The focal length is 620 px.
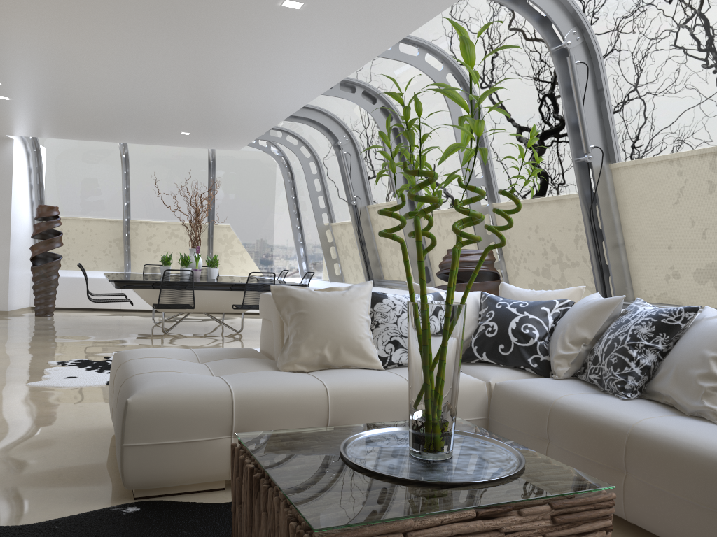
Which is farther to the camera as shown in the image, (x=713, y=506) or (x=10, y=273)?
(x=10, y=273)

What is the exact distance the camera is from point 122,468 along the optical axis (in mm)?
2607

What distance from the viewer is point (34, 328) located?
8565mm

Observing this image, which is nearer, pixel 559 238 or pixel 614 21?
pixel 614 21

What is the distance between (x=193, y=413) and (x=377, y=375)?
980mm

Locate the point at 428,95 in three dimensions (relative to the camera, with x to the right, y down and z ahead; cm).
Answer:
(78, -192, 689)

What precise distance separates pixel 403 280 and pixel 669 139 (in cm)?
466

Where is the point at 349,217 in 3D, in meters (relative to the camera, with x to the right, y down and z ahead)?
(-0.14, -0.83, 9.96)

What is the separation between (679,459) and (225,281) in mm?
6699

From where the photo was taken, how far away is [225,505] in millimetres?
2646

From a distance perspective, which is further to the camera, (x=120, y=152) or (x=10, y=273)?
(x=120, y=152)

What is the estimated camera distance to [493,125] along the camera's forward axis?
6.14m

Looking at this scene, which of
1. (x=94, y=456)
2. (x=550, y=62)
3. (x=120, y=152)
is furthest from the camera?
(x=120, y=152)

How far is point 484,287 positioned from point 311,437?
3.35 metres

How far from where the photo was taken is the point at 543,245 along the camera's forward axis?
230 inches

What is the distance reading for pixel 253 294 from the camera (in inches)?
303

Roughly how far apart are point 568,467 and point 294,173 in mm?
10272

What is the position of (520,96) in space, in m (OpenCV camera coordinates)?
(1.48, -1.57, 5.69)

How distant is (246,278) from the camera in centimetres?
982

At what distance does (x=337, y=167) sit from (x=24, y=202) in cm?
558

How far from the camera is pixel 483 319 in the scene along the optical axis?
12.4 ft

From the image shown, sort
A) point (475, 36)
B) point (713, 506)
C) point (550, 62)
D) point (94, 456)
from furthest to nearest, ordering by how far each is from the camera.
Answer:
point (475, 36), point (550, 62), point (94, 456), point (713, 506)

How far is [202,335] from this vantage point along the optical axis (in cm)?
843
